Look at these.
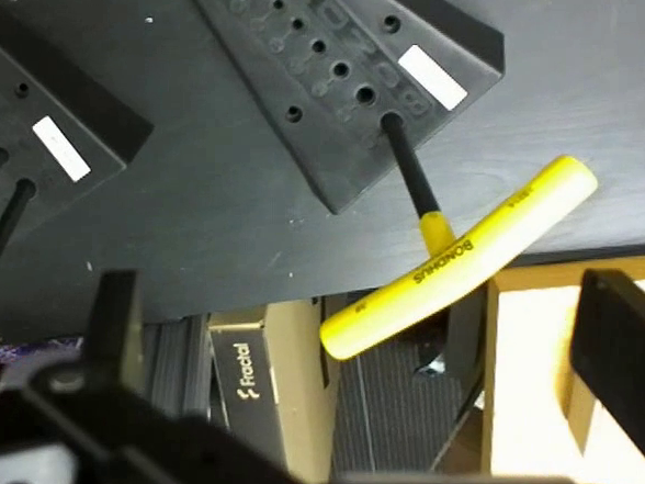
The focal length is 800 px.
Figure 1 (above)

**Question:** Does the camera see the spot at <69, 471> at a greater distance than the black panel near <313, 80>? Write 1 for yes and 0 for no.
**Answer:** 0

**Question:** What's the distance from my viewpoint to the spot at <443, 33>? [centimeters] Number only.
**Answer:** 46.0

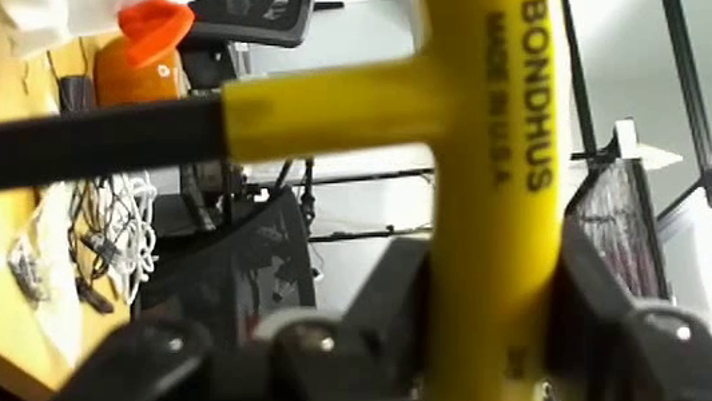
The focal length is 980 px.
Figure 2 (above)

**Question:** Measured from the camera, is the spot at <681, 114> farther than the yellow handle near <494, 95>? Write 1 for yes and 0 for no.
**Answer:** 1

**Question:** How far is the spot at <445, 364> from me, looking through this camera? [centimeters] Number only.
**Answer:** 12.2

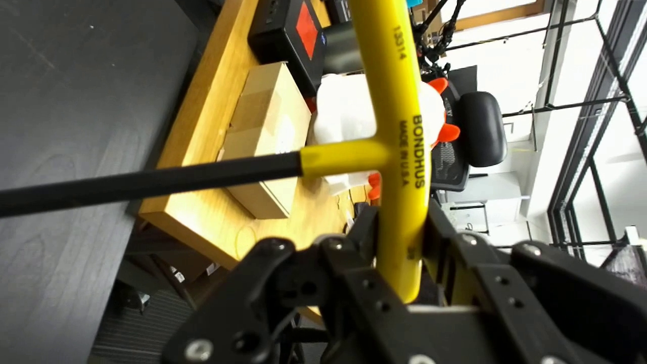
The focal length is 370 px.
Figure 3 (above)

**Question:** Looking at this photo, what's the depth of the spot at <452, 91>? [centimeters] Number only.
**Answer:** 195.5

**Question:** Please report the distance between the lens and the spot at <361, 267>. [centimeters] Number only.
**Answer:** 10.6

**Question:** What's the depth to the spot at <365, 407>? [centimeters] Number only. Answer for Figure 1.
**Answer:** 172.2

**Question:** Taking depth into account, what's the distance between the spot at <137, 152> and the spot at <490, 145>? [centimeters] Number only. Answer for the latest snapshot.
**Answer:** 179.7

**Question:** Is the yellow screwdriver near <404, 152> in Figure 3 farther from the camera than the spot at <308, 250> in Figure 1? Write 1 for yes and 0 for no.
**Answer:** 0

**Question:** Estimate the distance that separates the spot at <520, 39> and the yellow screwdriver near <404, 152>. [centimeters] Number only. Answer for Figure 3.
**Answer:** 462.2

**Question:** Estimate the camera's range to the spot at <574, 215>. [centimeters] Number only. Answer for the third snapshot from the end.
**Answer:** 58.9

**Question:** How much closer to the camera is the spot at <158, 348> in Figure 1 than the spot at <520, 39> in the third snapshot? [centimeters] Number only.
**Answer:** 333.7

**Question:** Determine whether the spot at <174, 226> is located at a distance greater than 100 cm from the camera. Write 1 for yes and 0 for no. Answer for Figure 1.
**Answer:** 0

